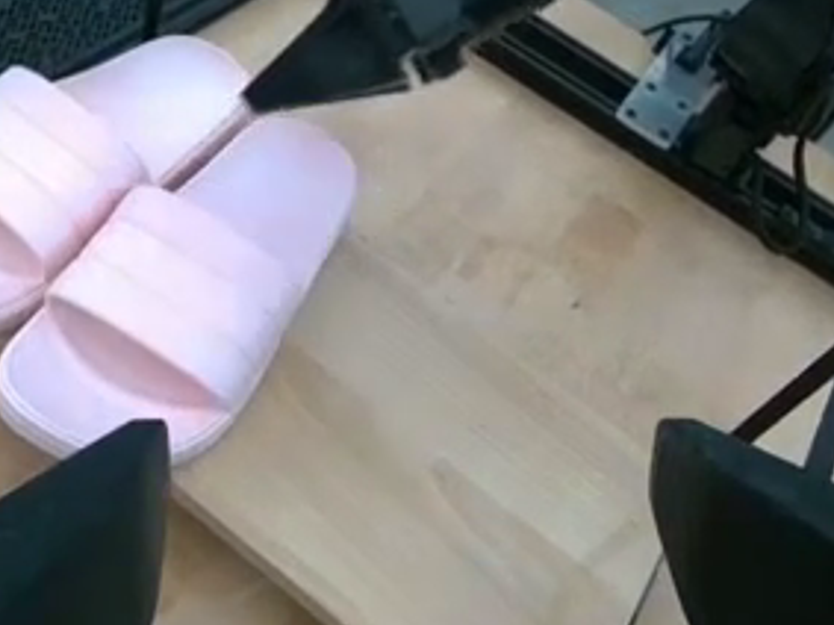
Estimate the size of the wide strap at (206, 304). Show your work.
Actual span ~ 9.3 cm
Endpoints: (96, 237), (272, 344)
Span in pixels = sqrt((272 - 96)**2 + (344 - 237)**2) = 206 px
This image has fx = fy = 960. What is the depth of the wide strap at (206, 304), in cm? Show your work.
Depth = focal length * actual span / span in pixels = 960 * 9.3 / 206 = 43.3 cm
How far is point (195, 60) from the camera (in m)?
0.564
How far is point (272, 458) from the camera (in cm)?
45.1
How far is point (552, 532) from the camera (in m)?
0.475
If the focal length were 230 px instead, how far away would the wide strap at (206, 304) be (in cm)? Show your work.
Depth = focal length * actual span / span in pixels = 230 * 9.3 / 206 = 10.4 cm
